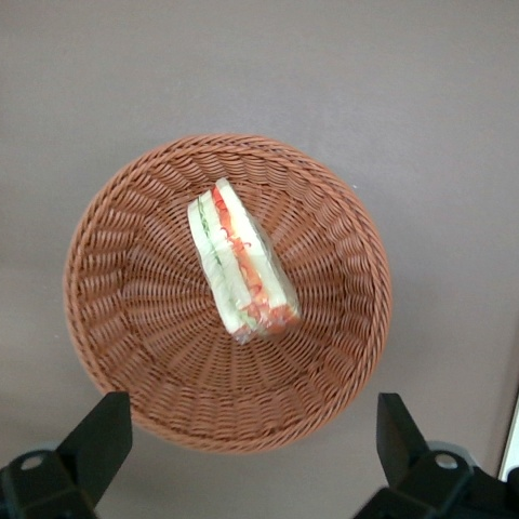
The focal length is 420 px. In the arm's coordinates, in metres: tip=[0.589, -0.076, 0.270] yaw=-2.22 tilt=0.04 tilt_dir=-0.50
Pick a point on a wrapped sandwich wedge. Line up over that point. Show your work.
Wrapped sandwich wedge: at (239, 261)
Spot straight below the gripper: (271, 314)
Gap right in the image ≈ -0.024 m
Gap up in the image ≈ 0.035 m
Image right, in the arm's axes = (cos(yaw), sin(yaw)) = (cos(-2.22), sin(-2.22)) = (-0.605, -0.797)
Image up, in the arm's axes = (-sin(yaw), cos(yaw)) = (0.797, -0.605)
Move = gap right × image right + gap up × image up = -0.024 × (-0.605, -0.797) + 0.035 × (0.797, -0.605) = (0.042, -0.002) m
Goal = tip + move = (0.589, -0.076) + (0.042, -0.002) = (0.631, -0.078) m
Distance to move = √(0.042² + (-0.002)²) = 0.042 m
Lined up before moving (within 0.02 m)? 0.042 ≥ 0.02, so no
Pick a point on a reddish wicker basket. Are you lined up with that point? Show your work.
Reddish wicker basket: at (135, 314)
Spot straight below the gripper: (271, 314)
Gap right in the image ≈ -0.141 m
Gap up in the image ≈ -0.026 m
Image right, in the arm's axes = (cos(yaw), sin(yaw)) = (cos(-2.22), sin(-2.22)) = (-0.605, -0.797)
Image up, in the arm's axes = (-sin(yaw), cos(yaw)) = (0.797, -0.605)
Move = gap right × image right + gap up × image up = -0.141 × (-0.605, -0.797) + (-0.026) × (0.797, -0.605) = (0.065, 0.128) m
Goal = tip + move = (0.589, -0.076) + (0.065, 0.128) = (0.654, 0.052) m
Distance to move = √(0.065² + 0.128²) = 0.144 m
Lined up (within 0.02 m)? 0.144 ≥ 0.02, so no
